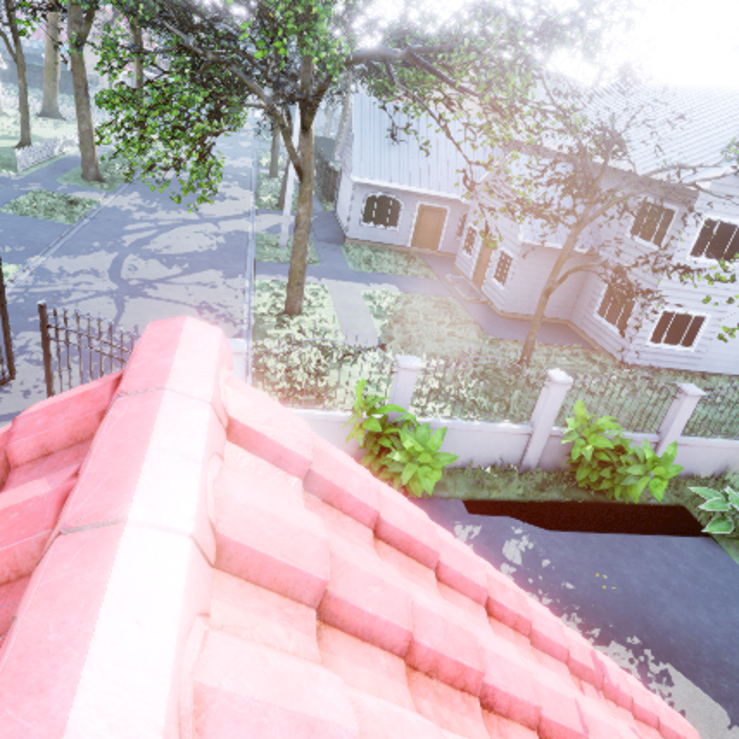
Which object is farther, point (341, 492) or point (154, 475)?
point (341, 492)

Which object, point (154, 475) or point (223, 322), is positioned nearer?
point (154, 475)

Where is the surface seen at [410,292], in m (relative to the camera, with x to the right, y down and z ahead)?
(1.63, -3.05, 22.33)

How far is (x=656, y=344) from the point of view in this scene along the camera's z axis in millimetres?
18768

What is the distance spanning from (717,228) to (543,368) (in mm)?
6755

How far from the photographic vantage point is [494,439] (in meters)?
11.9

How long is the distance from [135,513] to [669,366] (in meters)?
21.2

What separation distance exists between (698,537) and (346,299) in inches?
526

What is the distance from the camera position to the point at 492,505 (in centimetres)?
1127

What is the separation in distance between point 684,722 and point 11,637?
4.51m

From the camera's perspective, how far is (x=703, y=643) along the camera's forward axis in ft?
29.6

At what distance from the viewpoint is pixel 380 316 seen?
19.4 m

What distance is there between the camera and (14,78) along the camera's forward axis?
2435 inches

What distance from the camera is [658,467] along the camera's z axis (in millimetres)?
10667

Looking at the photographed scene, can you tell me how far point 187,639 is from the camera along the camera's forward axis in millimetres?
1020

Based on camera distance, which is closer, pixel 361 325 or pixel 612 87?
pixel 361 325

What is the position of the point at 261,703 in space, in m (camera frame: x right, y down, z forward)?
(-0.21, 0.65, 1.04)

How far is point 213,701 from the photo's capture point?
3.23 ft

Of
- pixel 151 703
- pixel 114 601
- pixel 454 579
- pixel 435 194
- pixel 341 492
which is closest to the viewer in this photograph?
pixel 151 703

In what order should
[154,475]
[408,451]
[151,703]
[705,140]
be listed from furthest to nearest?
[705,140] > [408,451] > [154,475] > [151,703]

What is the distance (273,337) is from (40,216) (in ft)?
42.7

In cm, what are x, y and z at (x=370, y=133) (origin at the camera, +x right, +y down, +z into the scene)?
(4, -1117, 2675)

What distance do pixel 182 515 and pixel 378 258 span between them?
25.2 metres
